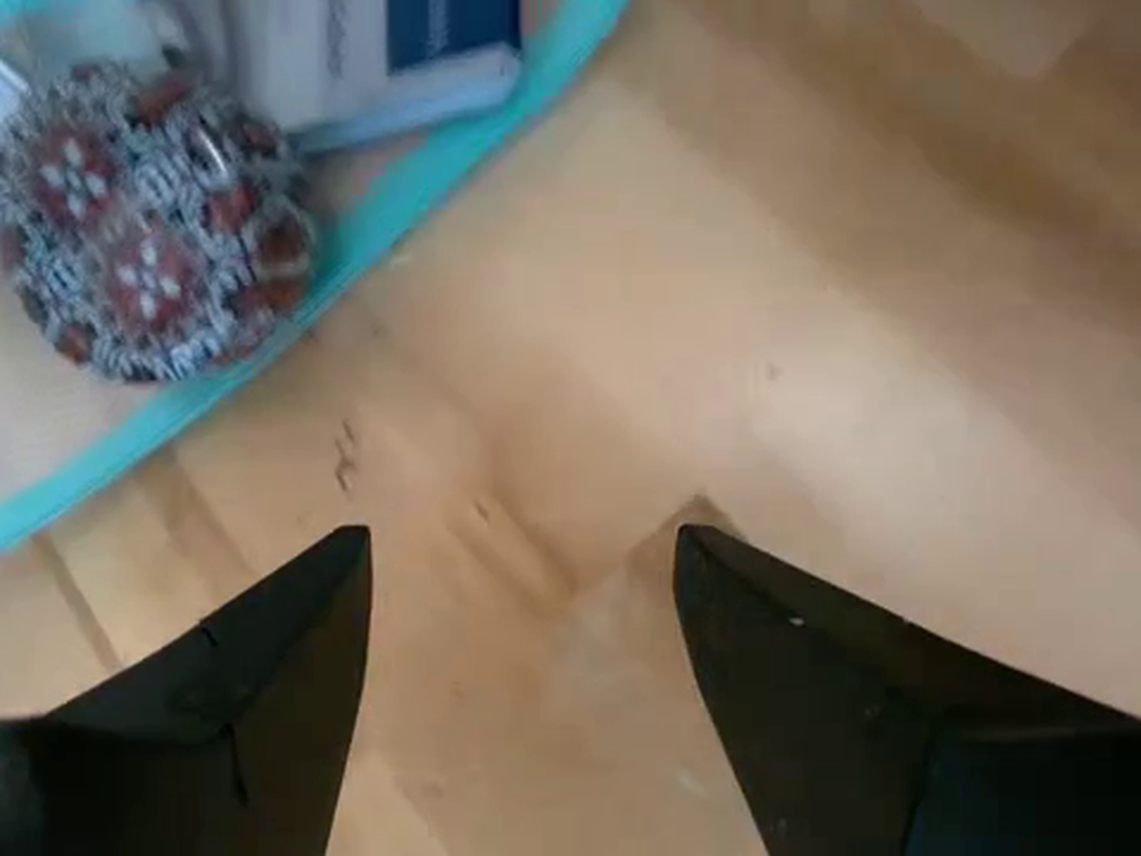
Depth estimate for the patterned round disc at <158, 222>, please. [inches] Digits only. 5.8
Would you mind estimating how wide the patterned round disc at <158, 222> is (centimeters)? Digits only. 6.4
